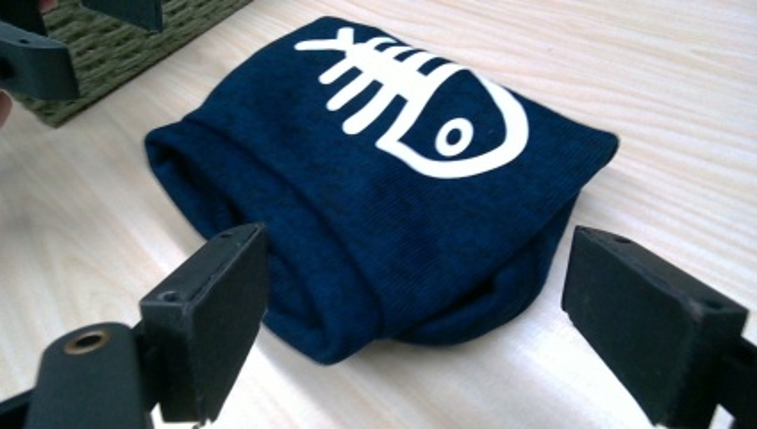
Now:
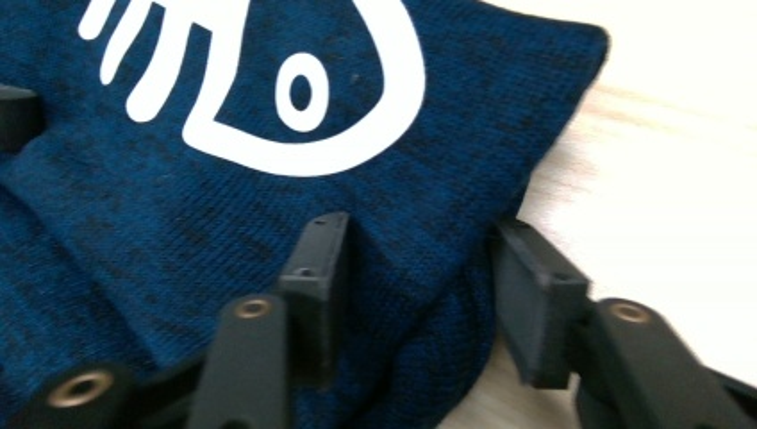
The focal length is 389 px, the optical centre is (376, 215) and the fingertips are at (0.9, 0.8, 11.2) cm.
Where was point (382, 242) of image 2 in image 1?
[499, 211]
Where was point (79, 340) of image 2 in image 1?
[317, 247]
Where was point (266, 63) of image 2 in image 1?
[434, 121]
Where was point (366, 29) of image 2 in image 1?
[500, 112]
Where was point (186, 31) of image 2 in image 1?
[392, 97]
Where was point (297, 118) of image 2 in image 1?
[446, 149]
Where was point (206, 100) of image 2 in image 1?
[394, 131]
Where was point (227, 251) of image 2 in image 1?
[392, 203]
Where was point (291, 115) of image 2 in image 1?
[444, 147]
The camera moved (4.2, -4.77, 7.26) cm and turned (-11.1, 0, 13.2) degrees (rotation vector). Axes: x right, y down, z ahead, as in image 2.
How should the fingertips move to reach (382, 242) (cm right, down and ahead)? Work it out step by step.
In image 1: (499, 211)
Lens distortion: small
With the camera's turn undone = (499, 211) rotated by (11.1, 0, -13.2) degrees = (489, 106)
Parallax in y = 106 - 242 = -136 px
Pixels from centre = 106 - 215 = -109 px
Depth = (focal length * move down - pixels from centre * move ahead) / parallax = (389 * (-4.77) - (-109) * 7.26) / (-136) = (-1855.53 - (-791.34)) / (-136) = -1064.19 / (-136) = 7.8 cm
Right of the camera = (x - centre x) * depth / focal length = (382 - 376) * 7.8 / 389 = 0.1 cm
Down from the camera = (y - centre y) * depth / focal length = (242 - 215) * 7.8 / 389 = 0.5 cm
From the fingertips = (right, down, depth) - fingertips = (0.1, 0.5, 7.8) - (0.9, 0.8, 11.2) = (-0.8, -0.3, -3.4) cm
Between the fingers? maybe
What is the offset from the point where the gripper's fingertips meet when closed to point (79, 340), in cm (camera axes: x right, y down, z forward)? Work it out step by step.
In image 1: (317, 247)
Lens distortion: small
With the camera's turn undone = (317, 247) rotated by (11.1, 0, -13.2) degrees = (317, 185)
Parallax in x = 317 - 79 = 238 px
Pixels from centre = 317 - 376 = -59 px
Depth = (focal length * move right - pixels from centre * move ahead) / parallax = (389 * 4.2 - (-59) * 7.26) / 238 = (1633.8 - (-428.34)) / 238 = 2062.14 / 238 = 8.7 cm
Right of the camera = (x - centre x) * depth / focal length = (79 - 376) * 8.7 / 389 = -6.6 cm
Down from the camera = (y - centre y) * depth / focal length = (340 - 215) * 8.7 / 389 = 2.8 cm
From the fingertips = (right, down, depth) - fingertips = (-6.6, 2.8, 8.7) - (0.9, 0.8, 11.2) = (-7.5, 2.0, -2.5) cm
Between the fingers? no
